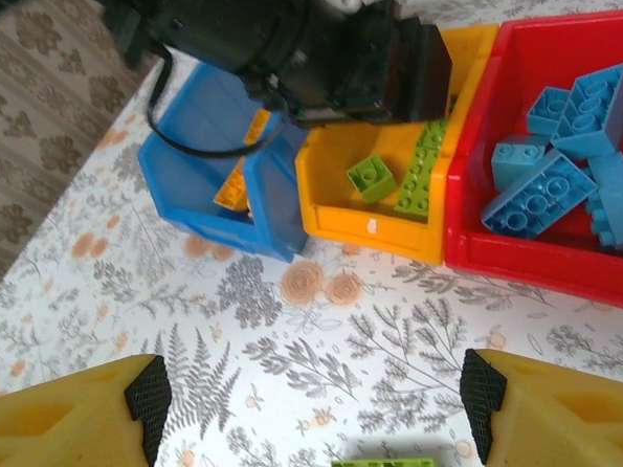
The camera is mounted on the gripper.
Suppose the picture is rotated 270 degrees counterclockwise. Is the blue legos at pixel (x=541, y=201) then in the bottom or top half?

Bottom.

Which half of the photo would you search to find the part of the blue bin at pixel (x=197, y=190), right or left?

Left.

